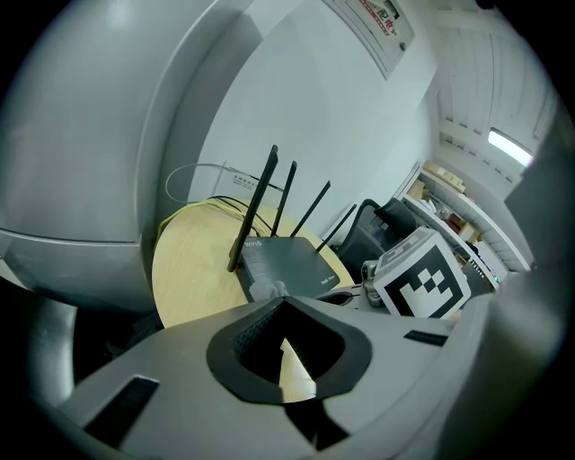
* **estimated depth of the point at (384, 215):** 80.5 cm
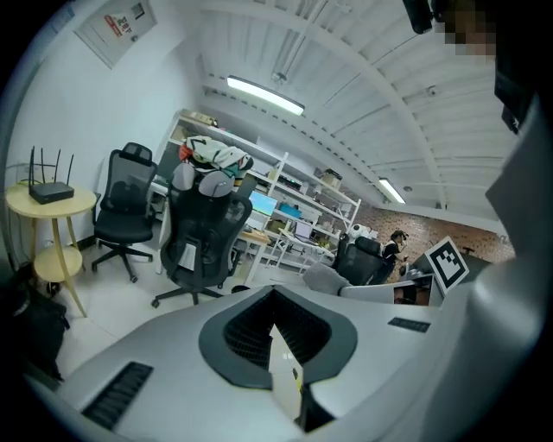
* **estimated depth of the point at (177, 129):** 169.1 cm
